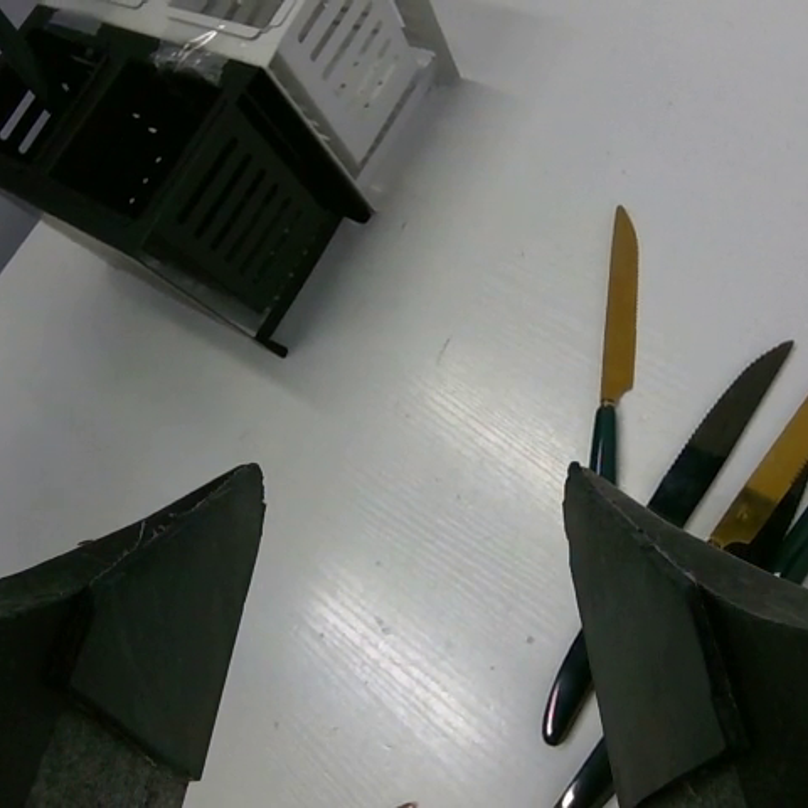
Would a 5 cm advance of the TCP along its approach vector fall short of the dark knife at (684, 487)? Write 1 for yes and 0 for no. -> 1
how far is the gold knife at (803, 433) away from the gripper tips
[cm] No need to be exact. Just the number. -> 23
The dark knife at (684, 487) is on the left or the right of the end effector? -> right
